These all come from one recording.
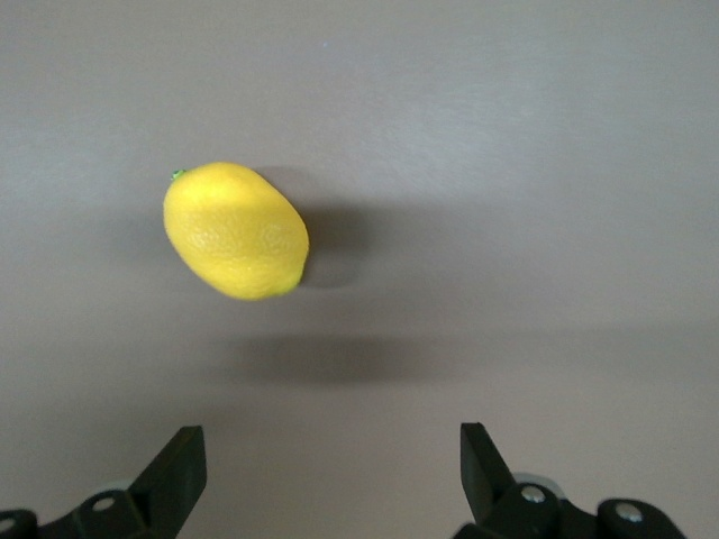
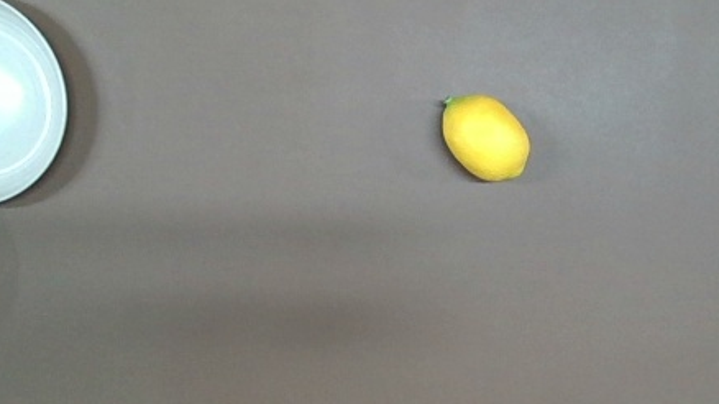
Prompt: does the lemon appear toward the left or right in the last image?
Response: right

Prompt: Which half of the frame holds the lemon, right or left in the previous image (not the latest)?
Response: left

